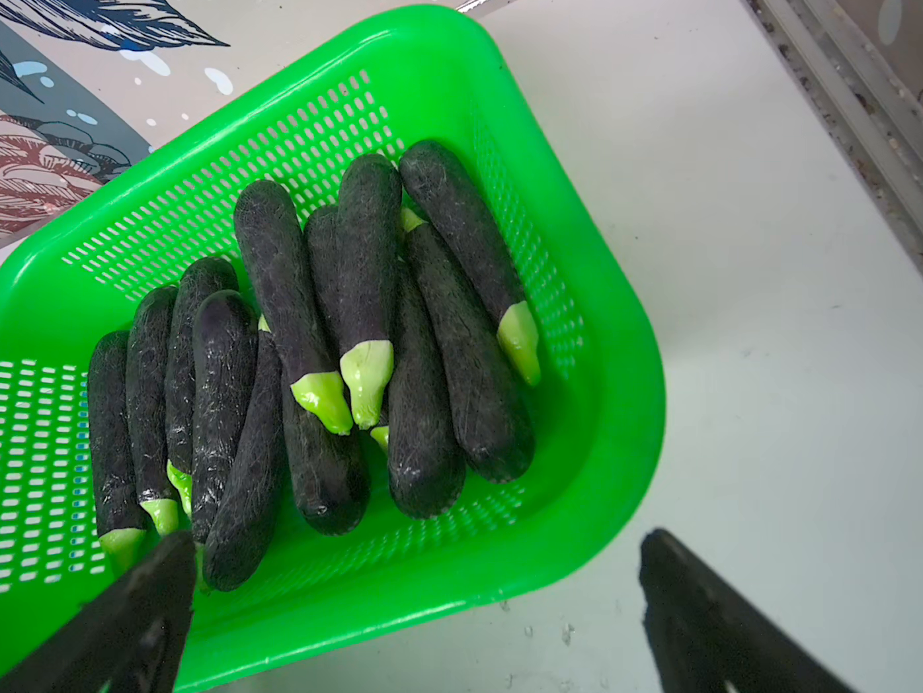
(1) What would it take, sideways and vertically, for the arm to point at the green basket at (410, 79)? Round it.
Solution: left by 1 cm, then up by 8 cm
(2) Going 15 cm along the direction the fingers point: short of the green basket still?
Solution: yes
